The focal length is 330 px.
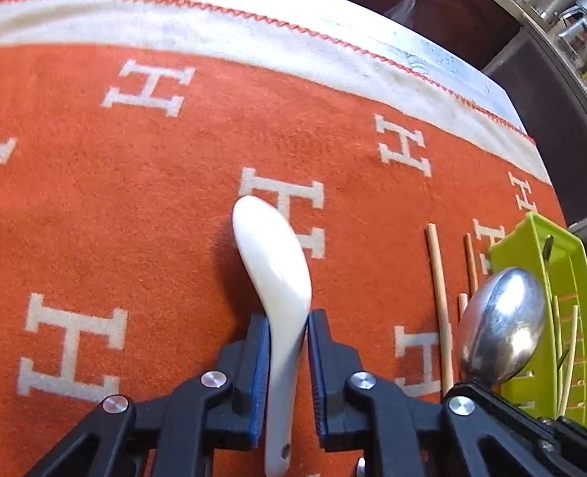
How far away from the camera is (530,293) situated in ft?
0.400

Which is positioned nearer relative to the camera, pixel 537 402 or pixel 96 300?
pixel 96 300

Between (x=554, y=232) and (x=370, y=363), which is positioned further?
(x=554, y=232)

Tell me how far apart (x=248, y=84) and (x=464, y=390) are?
0.666 feet

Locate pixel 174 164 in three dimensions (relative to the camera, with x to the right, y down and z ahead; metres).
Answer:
(-0.058, -0.036, 0.150)

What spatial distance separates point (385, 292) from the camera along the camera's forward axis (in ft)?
0.546

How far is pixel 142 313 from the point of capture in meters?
0.120

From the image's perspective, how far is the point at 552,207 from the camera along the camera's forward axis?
1.007 ft

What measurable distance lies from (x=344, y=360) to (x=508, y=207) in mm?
252

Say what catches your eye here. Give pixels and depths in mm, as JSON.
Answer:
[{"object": "white ceramic spoon", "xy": [274, 278], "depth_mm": 116}, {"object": "orange cloth", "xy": [87, 119], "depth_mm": 140}]

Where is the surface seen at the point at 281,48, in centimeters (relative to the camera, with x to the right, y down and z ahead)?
(-0.9, -14.3, 21.5)

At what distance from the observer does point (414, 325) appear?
165mm

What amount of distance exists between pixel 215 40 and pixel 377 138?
0.443 feet

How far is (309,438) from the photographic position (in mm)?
124

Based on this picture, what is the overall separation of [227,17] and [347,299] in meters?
0.226

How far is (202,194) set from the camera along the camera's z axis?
150 millimetres

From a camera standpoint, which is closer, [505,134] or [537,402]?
[537,402]

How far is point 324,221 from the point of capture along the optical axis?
0.169 m
